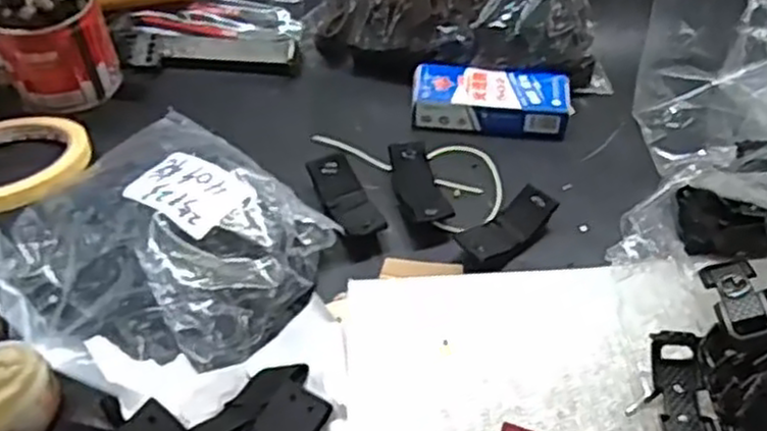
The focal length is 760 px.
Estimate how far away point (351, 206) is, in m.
0.448
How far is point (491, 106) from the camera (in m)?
0.513
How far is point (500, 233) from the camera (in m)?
0.441
